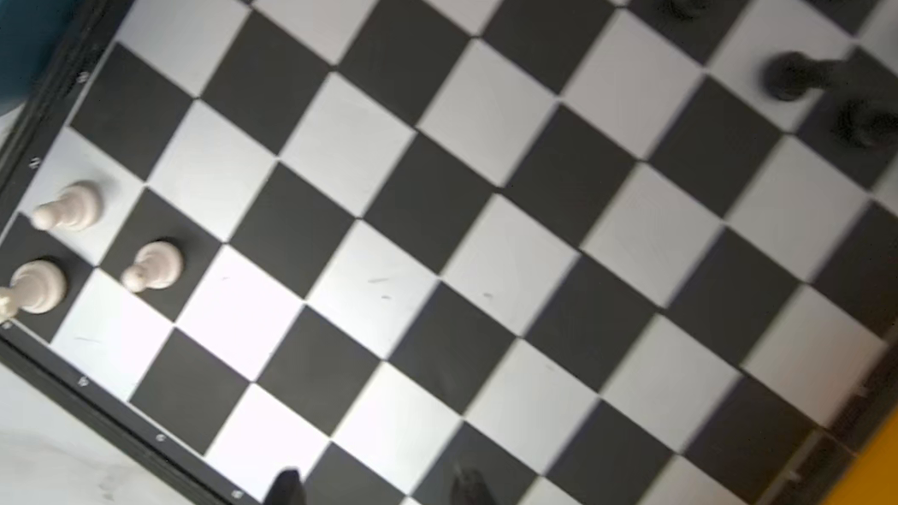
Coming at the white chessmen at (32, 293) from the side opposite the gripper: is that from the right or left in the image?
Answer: left
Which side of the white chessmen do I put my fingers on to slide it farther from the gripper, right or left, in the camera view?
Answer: right
